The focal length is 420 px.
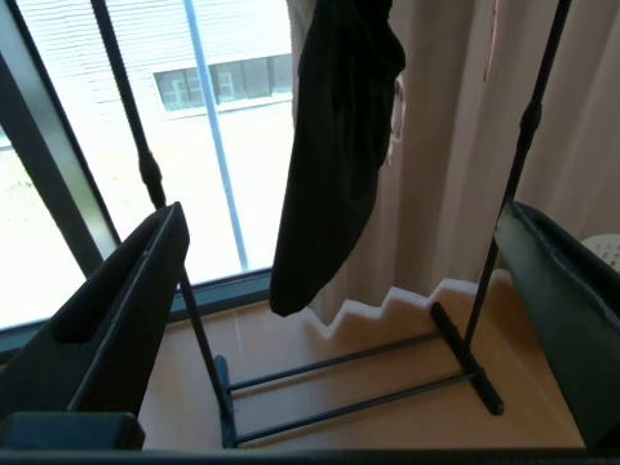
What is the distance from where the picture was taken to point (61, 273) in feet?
4.420

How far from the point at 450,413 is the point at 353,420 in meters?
0.281

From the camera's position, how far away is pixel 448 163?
114.9 cm

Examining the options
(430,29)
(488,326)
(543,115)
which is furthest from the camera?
(488,326)

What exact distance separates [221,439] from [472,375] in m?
0.762

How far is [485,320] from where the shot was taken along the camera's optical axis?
145.7 cm

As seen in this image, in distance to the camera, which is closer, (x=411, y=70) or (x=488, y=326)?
(x=411, y=70)

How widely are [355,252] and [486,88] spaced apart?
0.594 metres

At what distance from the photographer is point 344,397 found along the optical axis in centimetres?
127.1

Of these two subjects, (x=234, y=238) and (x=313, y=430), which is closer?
(x=313, y=430)

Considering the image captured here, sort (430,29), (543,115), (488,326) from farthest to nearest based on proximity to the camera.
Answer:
(488,326), (543,115), (430,29)

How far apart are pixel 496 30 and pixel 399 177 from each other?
0.441 meters

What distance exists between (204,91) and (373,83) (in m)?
0.614

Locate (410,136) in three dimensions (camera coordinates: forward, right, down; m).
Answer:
(1.153, 0.273, -0.264)

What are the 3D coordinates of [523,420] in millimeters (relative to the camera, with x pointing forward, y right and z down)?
(1184, 607, 534)

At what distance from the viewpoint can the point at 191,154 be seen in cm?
122.1

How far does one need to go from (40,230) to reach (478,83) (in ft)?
4.207

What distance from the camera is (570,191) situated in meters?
1.384

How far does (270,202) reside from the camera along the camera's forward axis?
4.676ft

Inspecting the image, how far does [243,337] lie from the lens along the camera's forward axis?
145.7 centimetres

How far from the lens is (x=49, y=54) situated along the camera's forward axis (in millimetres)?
957

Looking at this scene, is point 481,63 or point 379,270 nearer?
point 481,63

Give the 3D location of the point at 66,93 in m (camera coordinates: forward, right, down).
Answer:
(1.022, -0.591, -0.337)
